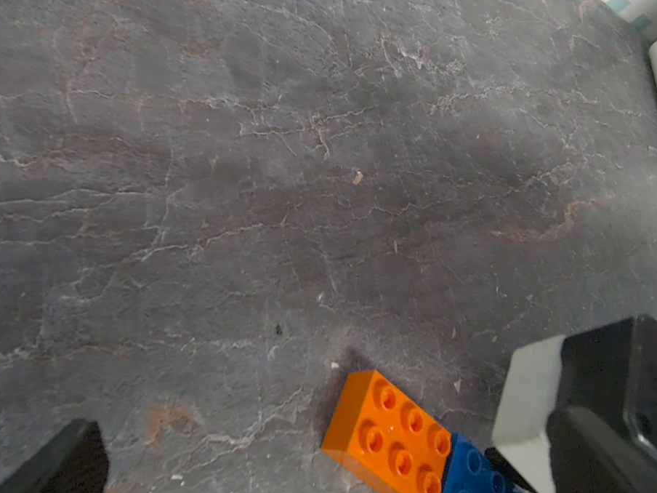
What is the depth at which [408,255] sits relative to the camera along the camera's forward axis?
266 mm

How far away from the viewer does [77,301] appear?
169 millimetres

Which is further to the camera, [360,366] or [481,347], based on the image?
[481,347]

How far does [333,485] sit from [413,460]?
0.033 m

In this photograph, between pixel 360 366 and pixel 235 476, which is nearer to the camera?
pixel 235 476

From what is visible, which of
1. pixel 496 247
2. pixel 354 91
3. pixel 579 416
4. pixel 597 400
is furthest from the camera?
pixel 496 247

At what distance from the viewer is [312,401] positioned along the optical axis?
212 millimetres

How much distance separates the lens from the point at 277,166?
0.755 feet

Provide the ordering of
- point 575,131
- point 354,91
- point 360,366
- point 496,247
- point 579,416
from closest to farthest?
1. point 579,416
2. point 360,366
3. point 354,91
4. point 496,247
5. point 575,131

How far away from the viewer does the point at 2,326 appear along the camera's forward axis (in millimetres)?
156

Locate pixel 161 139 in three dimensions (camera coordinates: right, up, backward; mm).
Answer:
(-70, 42, -199)

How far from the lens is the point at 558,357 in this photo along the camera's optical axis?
0.139 metres

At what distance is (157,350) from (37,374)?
0.123 ft

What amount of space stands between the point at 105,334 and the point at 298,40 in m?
0.171

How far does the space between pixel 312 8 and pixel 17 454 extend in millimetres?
237

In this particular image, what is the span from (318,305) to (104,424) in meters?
0.095

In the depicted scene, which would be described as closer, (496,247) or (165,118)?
(165,118)

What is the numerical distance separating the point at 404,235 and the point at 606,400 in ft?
0.503

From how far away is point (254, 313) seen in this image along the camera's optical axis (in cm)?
20.6

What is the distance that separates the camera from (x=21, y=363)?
0.514 feet

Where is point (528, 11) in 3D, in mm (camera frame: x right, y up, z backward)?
(186, 206, -432)

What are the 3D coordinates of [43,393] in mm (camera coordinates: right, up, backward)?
(-89, -42, -158)

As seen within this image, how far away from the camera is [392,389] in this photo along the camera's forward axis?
0.689 ft
